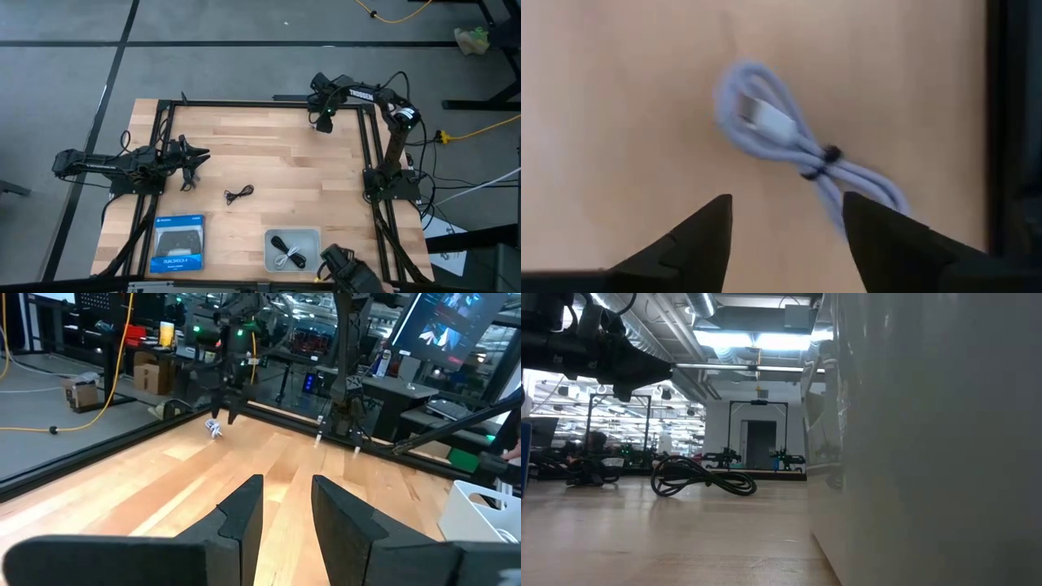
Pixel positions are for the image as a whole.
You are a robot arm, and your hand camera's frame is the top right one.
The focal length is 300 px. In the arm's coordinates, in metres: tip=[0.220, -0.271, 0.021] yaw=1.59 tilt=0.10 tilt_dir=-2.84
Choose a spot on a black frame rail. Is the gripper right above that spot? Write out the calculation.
Black frame rail: pixel (1021, 115)
Spot straight below the gripper: (781, 171)
Offset right in the image ≈ 0.109 m
Offset up in the image ≈ 0.032 m
Image right, in the arm's axes = (cos(yaw), sin(yaw)) = (cos(1.59), sin(1.59)) = (-0.019, 1.000)
Image up, in the arm's axes = (-sin(yaw), cos(yaw)) = (-1.000, -0.019)
Move = offset right × image right + offset up × image up = 0.109 × (-0.019, 1.000) + 0.032 × (-1.000, -0.019) = (-0.034, 0.108) m
New position = tip + move = (0.220, -0.271) + (-0.034, 0.108) = (0.186, -0.163) m
Length of the move = √((-0.034)² + 0.108²) = 0.113 m
Lined up (within 0.02 m)? 0.113 ≥ 0.02, so no
